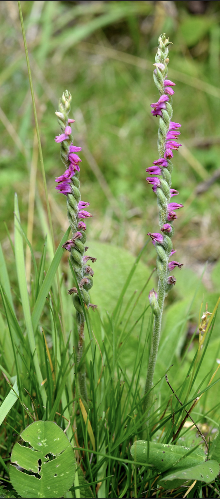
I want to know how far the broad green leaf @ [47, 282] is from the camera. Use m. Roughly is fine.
0.26
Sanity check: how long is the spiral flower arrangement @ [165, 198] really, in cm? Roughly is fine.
17
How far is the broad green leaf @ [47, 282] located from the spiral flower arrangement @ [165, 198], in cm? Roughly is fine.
7
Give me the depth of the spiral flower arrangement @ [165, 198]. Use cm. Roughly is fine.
24
